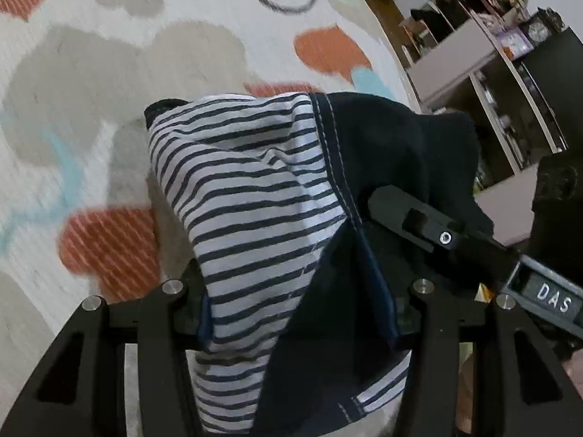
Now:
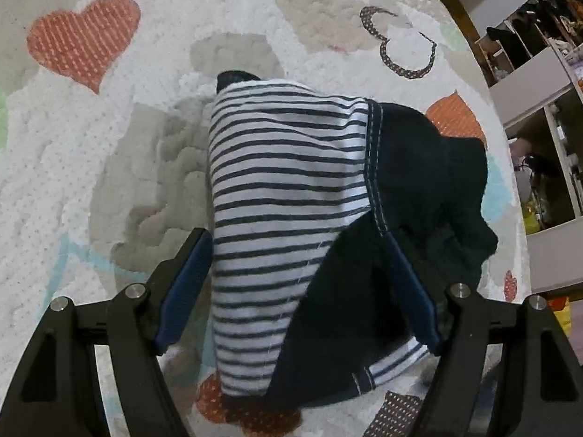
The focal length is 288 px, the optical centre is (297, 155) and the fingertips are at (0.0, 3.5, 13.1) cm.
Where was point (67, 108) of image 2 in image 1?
[5, 31]
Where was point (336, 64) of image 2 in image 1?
[213, 2]
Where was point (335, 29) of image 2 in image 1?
out of view
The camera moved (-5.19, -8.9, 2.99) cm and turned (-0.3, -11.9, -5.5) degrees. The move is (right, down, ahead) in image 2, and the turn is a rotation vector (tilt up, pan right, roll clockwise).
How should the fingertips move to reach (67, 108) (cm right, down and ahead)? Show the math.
Same point in image 1: (5, 31)
Lens distortion: too large to triangulate
Estimated depth ~ 12.8 cm
Right of the camera ~ -13.6 cm
Down from the camera ~ -2.8 cm
From the fingertips = (right, down, depth) - fingertips = (-13.6, -2.8, 12.8) - (0.0, 3.5, 13.1) = (-13.6, -6.3, -0.3) cm
Between the fingers? no
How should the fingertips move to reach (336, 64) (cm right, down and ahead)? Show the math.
Same point in image 1: (213, 2)
Lens distortion: too large to triangulate
Estimated depth ~ 23.8 cm
Right of the camera ~ 3.4 cm
Down from the camera ~ -7.9 cm
From the fingertips = (right, down, depth) - fingertips = (3.4, -7.9, 23.8) - (0.0, 3.5, 13.1) = (3.4, -11.4, 10.7) cm
Between the fingers? no
